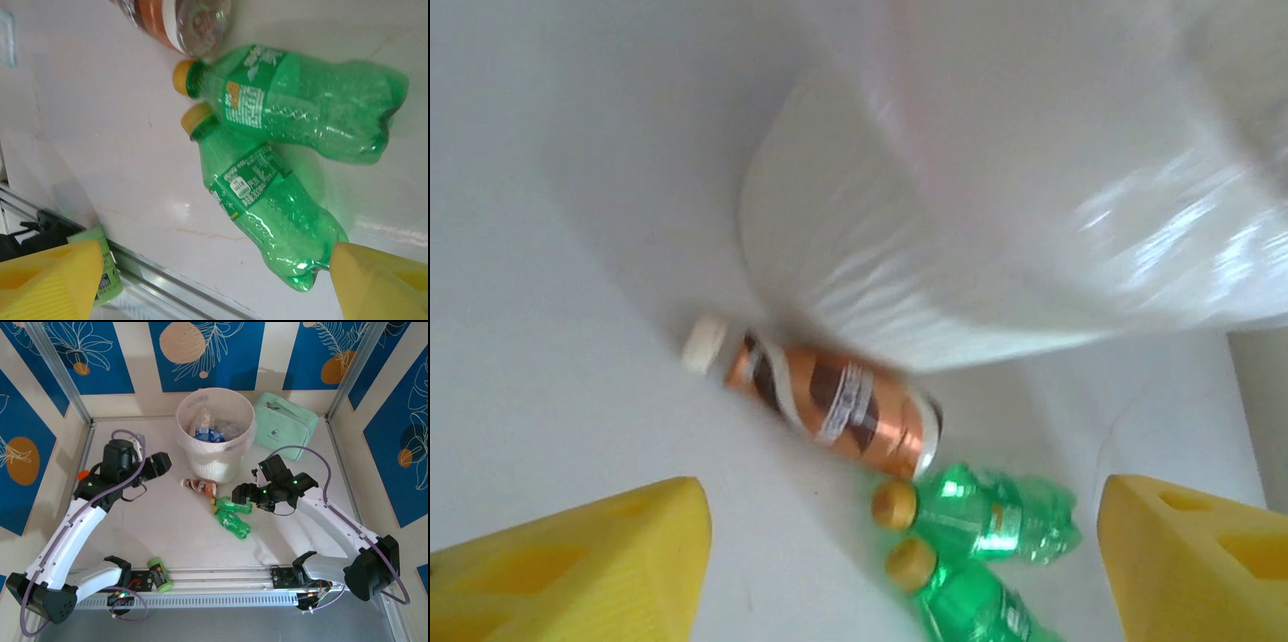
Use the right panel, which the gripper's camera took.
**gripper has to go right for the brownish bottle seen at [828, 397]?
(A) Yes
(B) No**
B

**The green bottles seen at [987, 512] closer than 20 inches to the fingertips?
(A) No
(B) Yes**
B

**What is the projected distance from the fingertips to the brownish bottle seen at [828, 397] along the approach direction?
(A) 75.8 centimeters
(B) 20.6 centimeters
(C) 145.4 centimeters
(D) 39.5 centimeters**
B

